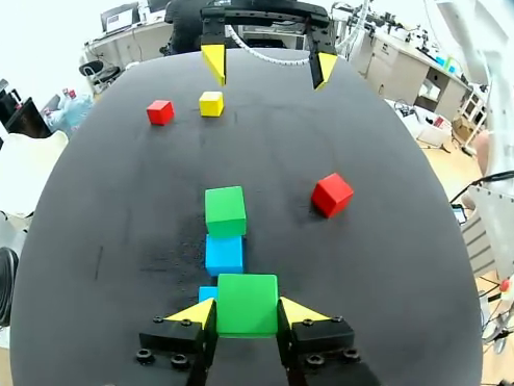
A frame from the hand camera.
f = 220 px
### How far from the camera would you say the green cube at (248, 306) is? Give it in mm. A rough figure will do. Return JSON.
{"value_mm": 100}

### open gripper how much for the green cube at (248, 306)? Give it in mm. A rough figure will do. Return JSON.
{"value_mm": 29}

